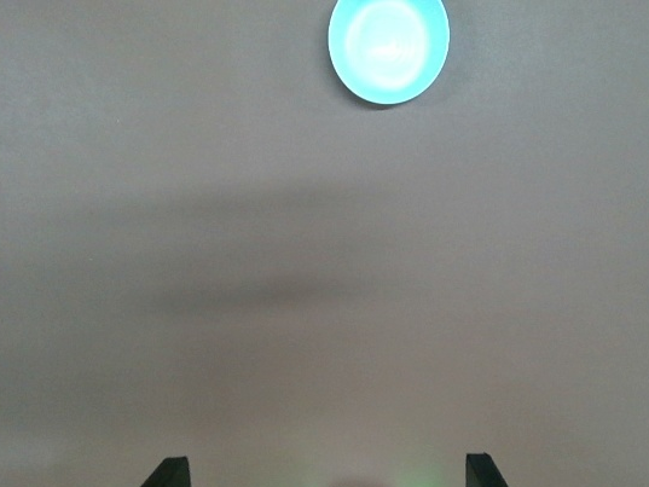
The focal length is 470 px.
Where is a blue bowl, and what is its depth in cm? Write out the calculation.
Location: (387, 42)
Opposite edges: (330, 52), (446, 52)
Span in the image = 446 - 330 = 116 px
Physical span ≈ 12.1 cm
Distance = focal length × physical span / span in the image = 470 × 12.1 / 116 = 49.0 cm
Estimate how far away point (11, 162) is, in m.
0.543
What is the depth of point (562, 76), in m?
0.504
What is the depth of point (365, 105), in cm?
51.8
